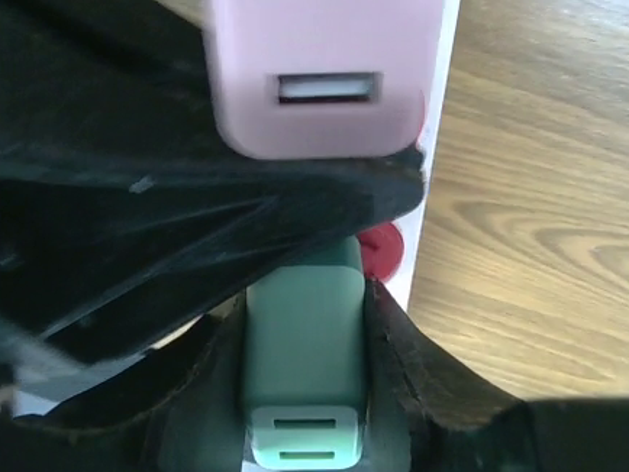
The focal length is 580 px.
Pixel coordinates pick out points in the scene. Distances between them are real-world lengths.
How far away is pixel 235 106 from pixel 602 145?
0.428 ft

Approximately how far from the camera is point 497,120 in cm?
16.6

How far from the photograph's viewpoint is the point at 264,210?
98 mm

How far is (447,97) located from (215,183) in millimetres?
101

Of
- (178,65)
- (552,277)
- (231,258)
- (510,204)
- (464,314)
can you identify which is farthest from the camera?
(464,314)

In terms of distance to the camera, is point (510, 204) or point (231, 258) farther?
point (510, 204)

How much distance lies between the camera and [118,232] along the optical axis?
0.303 feet

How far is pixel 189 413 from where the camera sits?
8.8 cm

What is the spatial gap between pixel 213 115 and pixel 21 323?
0.042m

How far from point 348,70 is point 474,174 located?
0.420 feet

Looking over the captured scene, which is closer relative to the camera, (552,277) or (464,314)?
(552,277)

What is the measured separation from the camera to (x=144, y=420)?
6.9 centimetres

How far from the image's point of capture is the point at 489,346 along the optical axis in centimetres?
26.0

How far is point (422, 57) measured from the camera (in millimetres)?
64

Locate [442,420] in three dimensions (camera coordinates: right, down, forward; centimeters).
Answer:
(1.4, 2.0, 6.3)

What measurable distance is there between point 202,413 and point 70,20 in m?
0.063

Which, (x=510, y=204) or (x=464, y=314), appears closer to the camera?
(x=510, y=204)

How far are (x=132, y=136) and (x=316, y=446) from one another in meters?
0.080

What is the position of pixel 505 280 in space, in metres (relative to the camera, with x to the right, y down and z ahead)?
(0.074, 0.017, 0.220)

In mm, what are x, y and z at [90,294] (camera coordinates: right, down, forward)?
(-36, 9, 94)

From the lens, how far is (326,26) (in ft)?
0.203

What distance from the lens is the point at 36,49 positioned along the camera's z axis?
0.067 metres

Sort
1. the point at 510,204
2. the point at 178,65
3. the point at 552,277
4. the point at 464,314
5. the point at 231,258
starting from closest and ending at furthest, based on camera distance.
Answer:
1. the point at 178,65
2. the point at 231,258
3. the point at 510,204
4. the point at 552,277
5. the point at 464,314
